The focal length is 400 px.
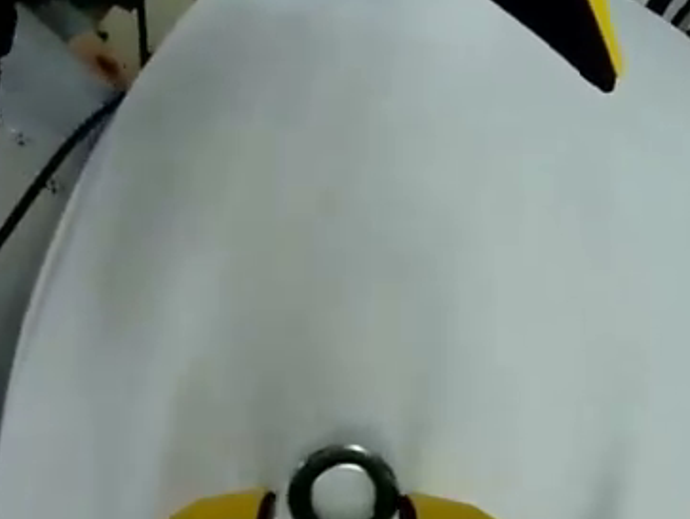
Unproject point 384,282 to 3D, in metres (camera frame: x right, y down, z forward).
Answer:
(0.014, 0.008, 0.137)

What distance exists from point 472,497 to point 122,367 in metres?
0.129

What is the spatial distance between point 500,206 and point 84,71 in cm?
19.9

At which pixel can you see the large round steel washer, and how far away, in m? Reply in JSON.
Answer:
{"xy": [345, 495], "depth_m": 0.111}

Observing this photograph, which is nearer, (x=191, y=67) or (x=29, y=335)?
(x=29, y=335)

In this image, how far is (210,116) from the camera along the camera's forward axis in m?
0.161

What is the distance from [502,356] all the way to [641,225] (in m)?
0.105

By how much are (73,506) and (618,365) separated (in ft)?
0.715

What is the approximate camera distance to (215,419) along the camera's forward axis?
0.118 metres

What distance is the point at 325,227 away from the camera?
144 millimetres

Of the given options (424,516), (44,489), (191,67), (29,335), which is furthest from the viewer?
(191,67)

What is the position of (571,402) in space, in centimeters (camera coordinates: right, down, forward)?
(8.4, 4.9, 12.5)

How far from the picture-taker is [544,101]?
0.177 meters

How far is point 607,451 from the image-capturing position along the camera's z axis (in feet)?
0.389

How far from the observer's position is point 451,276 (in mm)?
140

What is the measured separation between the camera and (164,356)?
124 mm

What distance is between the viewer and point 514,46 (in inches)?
7.56

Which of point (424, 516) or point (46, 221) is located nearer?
point (424, 516)
